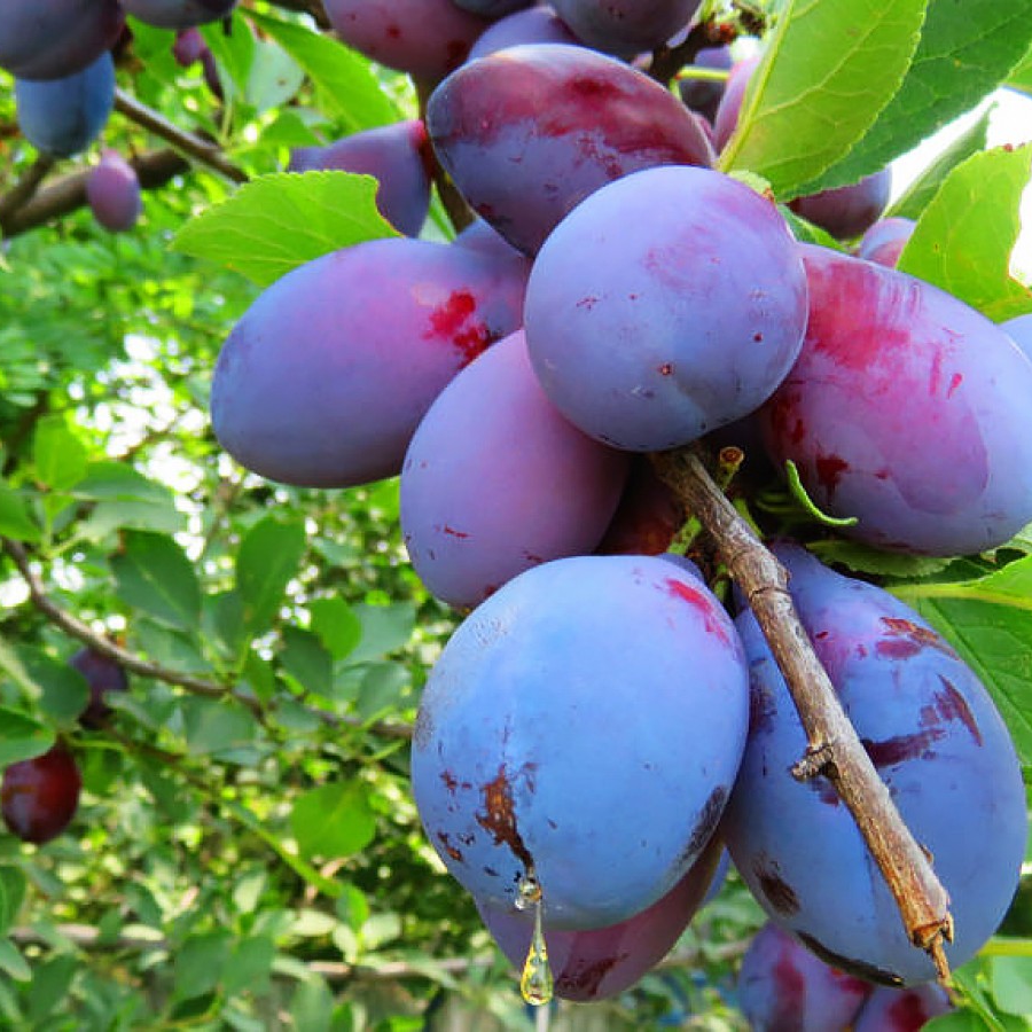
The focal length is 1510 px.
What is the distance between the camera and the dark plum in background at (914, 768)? 18.6cm.
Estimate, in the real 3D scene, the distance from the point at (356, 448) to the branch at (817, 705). 9.5cm.
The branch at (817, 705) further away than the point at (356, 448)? No.
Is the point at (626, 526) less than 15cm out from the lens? No.
